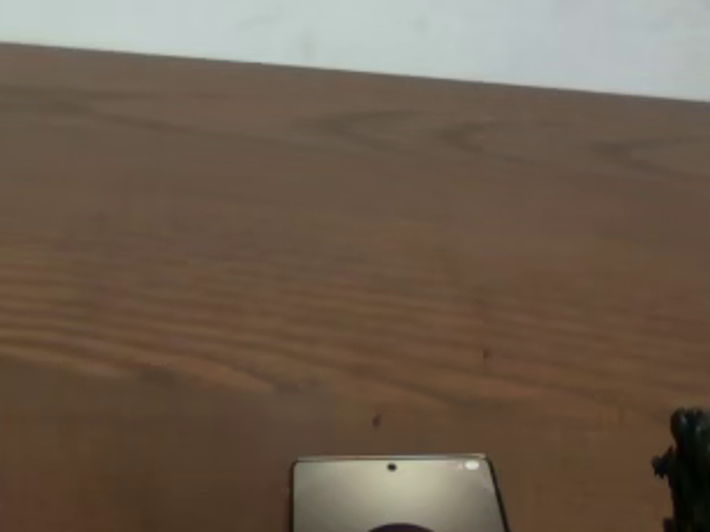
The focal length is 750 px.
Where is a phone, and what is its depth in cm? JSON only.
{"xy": [398, 530], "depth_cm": 26.0}
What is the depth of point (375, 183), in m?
0.466
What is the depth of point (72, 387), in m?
0.310
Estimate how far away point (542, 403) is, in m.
0.321
